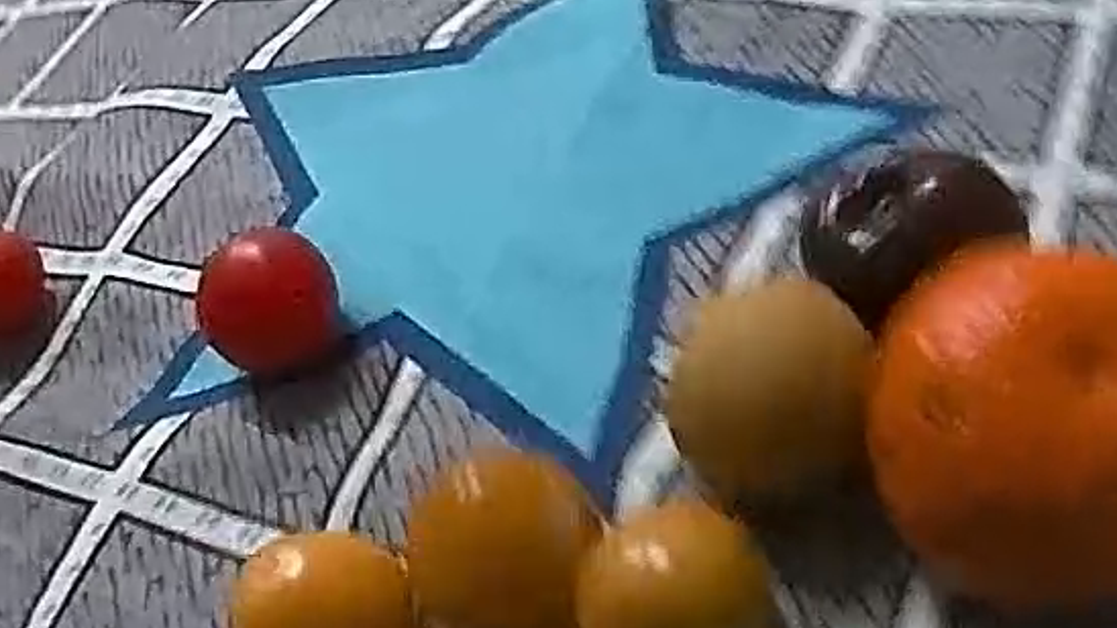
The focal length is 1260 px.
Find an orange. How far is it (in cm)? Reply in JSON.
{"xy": [1044, 392], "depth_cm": 11.9}
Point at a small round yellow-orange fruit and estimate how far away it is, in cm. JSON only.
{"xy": [321, 614], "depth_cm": 13.6}
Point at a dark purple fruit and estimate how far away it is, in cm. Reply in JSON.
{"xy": [897, 208], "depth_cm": 14.5}
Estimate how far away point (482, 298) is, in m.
0.182
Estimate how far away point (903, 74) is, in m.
0.195
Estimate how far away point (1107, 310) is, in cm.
12.0
